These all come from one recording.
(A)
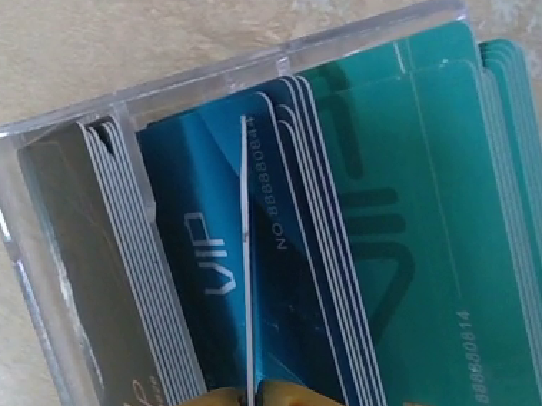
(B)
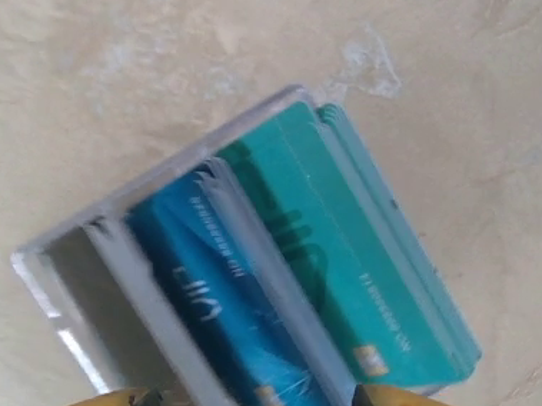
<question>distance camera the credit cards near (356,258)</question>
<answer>Seen from the camera, the credit cards near (356,258) lie at a depth of 16.4 centimetres.</answer>
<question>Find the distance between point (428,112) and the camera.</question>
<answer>By my estimate, point (428,112) is 23.4 centimetres from the camera.</answer>
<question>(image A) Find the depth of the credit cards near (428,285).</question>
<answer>The credit cards near (428,285) appear at a camera distance of 11.3 centimetres.</answer>
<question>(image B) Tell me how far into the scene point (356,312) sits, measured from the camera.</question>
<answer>The z-distance from the camera to point (356,312) is 17.3 centimetres.</answer>
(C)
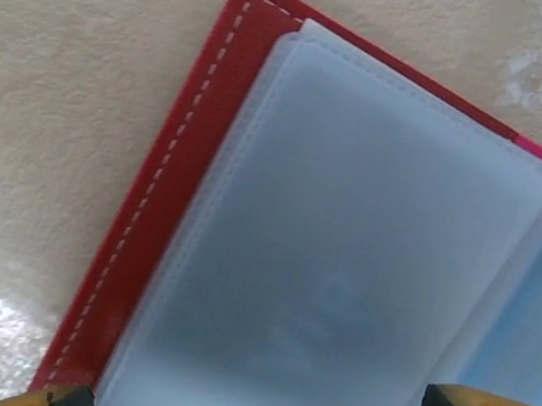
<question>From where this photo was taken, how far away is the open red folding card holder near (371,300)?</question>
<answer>The camera sees the open red folding card holder near (371,300) at a depth of 11.1 centimetres.</answer>
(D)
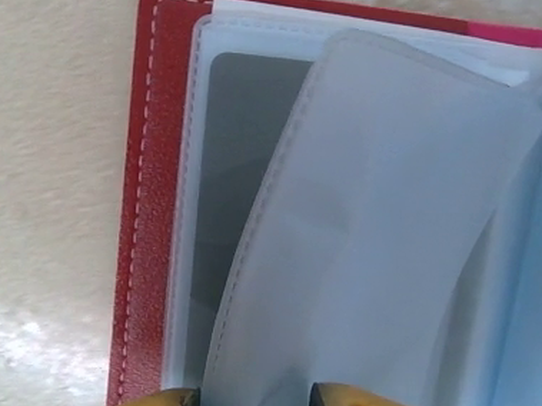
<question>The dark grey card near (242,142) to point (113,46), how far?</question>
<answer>Measured point to point, the dark grey card near (242,142) and point (113,46) are 3.2 centimetres apart.</answer>
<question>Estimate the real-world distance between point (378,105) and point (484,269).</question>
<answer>A string stretched from point (378,105) to point (484,269) would measure 3.7 centimetres.</answer>
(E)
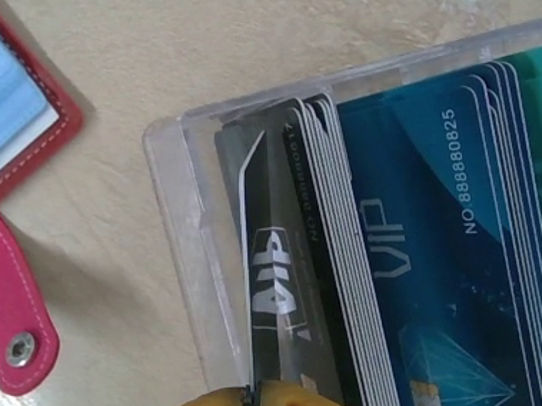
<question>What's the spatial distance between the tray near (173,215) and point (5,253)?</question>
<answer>The real-world distance between the tray near (173,215) and point (5,253) is approximately 5.5 centimetres.</answer>
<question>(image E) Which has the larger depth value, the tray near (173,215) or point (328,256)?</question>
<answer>Ranking the tray near (173,215) and point (328,256) by depth, the farther comes out as the tray near (173,215).</answer>
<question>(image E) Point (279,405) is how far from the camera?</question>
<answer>Seen from the camera, point (279,405) lies at a depth of 8.2 centimetres.</answer>
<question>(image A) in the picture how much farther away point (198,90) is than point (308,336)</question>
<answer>Along the optical axis, point (198,90) is offset behind point (308,336) by 4.7 centimetres.</answer>
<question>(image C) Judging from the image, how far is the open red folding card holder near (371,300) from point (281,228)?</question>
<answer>The straight-line distance between the open red folding card holder near (371,300) and point (281,228) is 2.3 centimetres.</answer>
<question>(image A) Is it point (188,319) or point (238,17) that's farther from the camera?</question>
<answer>Of point (188,319) and point (238,17), the more remote from the camera is point (238,17).</answer>
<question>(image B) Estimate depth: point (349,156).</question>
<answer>Relative to the camera, point (349,156) sits at a depth of 15.5 centimetres.</answer>
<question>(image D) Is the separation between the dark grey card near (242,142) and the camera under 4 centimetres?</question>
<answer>no</answer>
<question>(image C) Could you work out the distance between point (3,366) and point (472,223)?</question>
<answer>A string stretched from point (3,366) to point (472,223) would measure 9.8 centimetres.</answer>
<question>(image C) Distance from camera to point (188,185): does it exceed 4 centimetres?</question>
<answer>yes</answer>
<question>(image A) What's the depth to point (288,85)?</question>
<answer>Measured from the camera, point (288,85) is 10.3 centimetres away.</answer>
